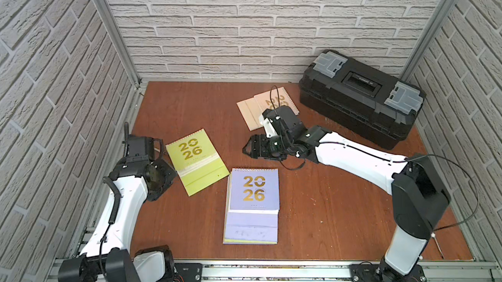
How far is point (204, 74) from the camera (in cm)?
125.0
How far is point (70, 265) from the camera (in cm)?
40.2
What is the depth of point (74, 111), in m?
0.85
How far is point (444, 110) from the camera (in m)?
1.00
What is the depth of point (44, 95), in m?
0.72
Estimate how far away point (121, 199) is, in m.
0.52
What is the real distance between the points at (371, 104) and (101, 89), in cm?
94.6
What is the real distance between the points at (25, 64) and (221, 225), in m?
0.66
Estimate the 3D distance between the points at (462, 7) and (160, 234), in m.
1.21
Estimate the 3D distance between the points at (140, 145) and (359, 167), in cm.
49.8
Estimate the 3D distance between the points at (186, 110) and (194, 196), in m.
0.37
